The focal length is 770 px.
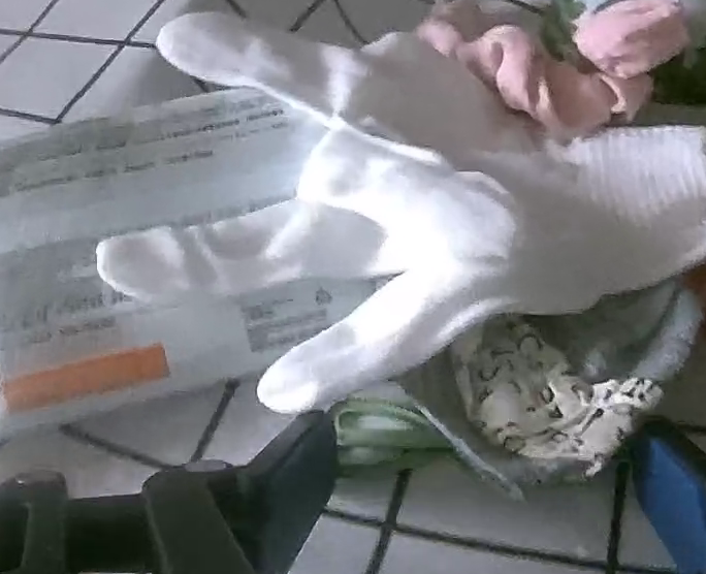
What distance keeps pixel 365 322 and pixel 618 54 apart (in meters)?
0.116

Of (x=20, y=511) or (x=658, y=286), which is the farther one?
(x=658, y=286)

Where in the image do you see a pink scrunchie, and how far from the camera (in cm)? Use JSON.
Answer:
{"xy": [576, 100], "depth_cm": 21.5}

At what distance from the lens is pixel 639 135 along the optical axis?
8.12 inches

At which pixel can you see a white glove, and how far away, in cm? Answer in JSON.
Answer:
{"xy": [439, 204], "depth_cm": 17.1}

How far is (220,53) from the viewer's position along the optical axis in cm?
22.0

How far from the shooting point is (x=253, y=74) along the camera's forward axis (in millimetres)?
215

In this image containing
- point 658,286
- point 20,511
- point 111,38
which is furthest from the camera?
point 111,38

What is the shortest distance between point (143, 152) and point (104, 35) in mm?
75

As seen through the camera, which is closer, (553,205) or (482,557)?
(482,557)

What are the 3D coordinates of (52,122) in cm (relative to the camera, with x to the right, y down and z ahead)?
(-9.4, -4.8, 21.9)

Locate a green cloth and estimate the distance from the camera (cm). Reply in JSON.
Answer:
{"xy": [377, 426], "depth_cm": 16.5}

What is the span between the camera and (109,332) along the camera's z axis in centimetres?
17.4

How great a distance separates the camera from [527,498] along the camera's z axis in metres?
0.158

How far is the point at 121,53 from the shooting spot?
23.6cm

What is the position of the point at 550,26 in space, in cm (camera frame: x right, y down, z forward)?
(6.7, -9.1, 25.1)

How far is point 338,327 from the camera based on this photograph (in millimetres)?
166

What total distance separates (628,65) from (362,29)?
11.8cm

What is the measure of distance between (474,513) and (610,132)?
119 mm

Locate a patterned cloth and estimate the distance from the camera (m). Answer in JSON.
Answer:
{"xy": [563, 390], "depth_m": 0.153}

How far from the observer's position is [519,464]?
0.151m

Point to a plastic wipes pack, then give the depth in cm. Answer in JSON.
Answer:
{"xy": [50, 312], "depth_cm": 17.5}
